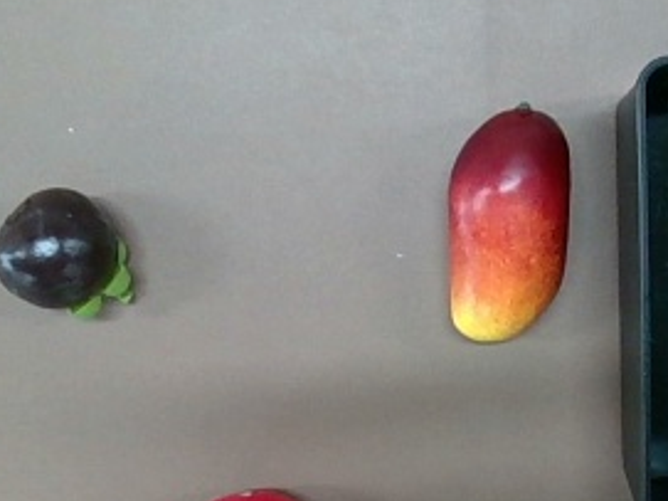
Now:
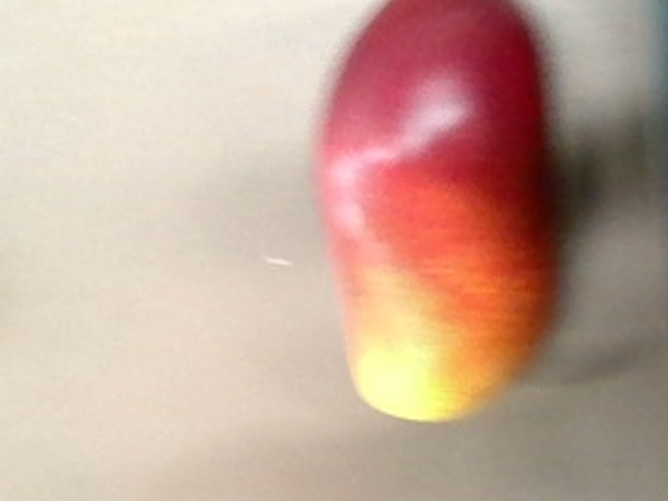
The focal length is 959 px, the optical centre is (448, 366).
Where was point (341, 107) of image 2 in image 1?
[469, 165]
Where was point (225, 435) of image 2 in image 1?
[350, 360]
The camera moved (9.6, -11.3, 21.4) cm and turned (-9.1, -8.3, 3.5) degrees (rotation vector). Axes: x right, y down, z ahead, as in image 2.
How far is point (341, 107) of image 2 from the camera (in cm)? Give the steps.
Match in image 1: (469, 165)
Lens distortion: small
Without the rotation = (469, 165) rotated by (9.1, 8.3, -3.5) degrees = (596, -10)
Disparity in x = 596 − 341 = 255 px
Pixels from centre = 596 − 448 = 148 px
Depth = (focal length × move right − pixels from centre × move ahead) ÷ disparity = (959 × 9.6 − 148 × 21.4) ÷ 255 = (9206.4 − 3167.2) ÷ 255 = 6039.2 ÷ 255 = 23.7 cm
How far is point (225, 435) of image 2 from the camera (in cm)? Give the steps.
Match in image 1: (350, 360)
Lens distortion: small
Without the rotation = (350, 360) rotated by (9.1, 8.3, -3.5) degrees = (484, 208)
Disparity in x = 484 − 225 = 259 px
Pixels from centre = 484 − 448 = 36 px
Depth = (focal length × move right − pixels from centre × move ahead) ÷ disparity = (959 × 9.6 − 36 × 21.4) ÷ 259 = (9206.4 − 770.4) ÷ 259 = 8436 ÷ 259 = 32.6 cm
